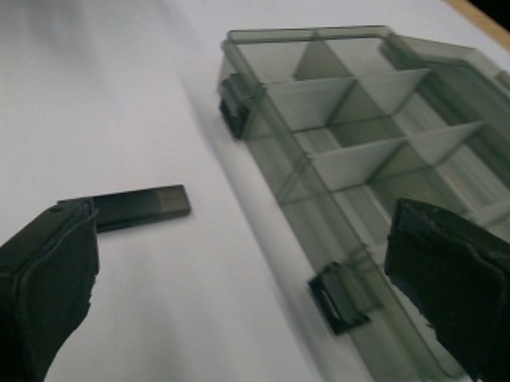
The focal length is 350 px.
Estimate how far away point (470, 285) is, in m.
0.067
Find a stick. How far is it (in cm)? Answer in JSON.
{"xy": [133, 207], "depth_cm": 16.6}
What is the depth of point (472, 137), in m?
0.209
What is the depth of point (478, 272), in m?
0.065
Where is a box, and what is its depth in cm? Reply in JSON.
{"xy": [353, 152], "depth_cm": 17.0}
